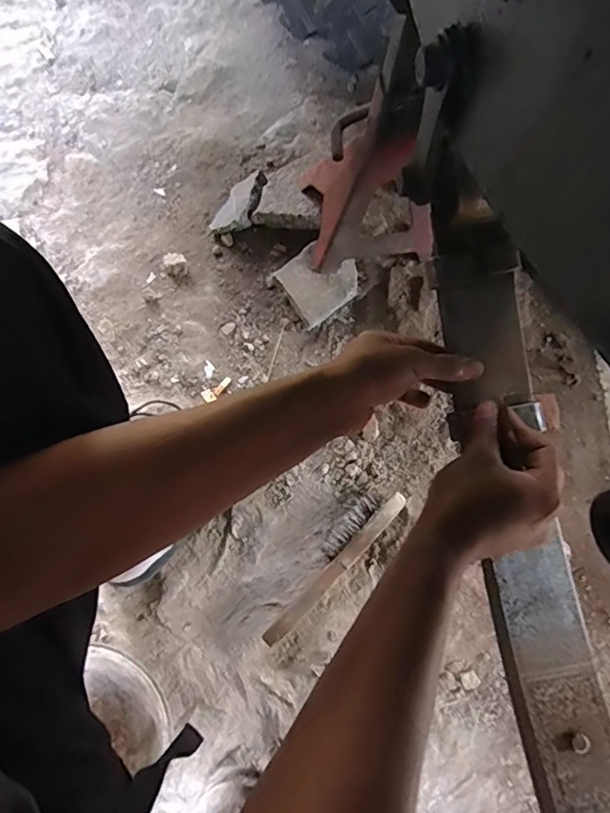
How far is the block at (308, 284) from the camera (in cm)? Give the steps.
Opposite edges: (293, 308), (354, 260)
Actual size across the line of sight ≈ 11.4 cm
Apparent size = √((354 - 293)² + (308 - 260)²) = 78 px
Focal length ≈ 520 px
Depth = focal length · actual size / apparent size = 520 · 11.4 / 78 = 76.0 cm
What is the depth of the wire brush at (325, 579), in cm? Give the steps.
Opposite edges: (403, 496), (266, 645)
Actual size across the line of sight ≈ 25.6 cm
Apparent size = √((403 - 266)² + (645 - 496)²) = 202 px
Depth = focal length · actual size / apparent size = 520 · 25.6 / 202 = 65.9 cm
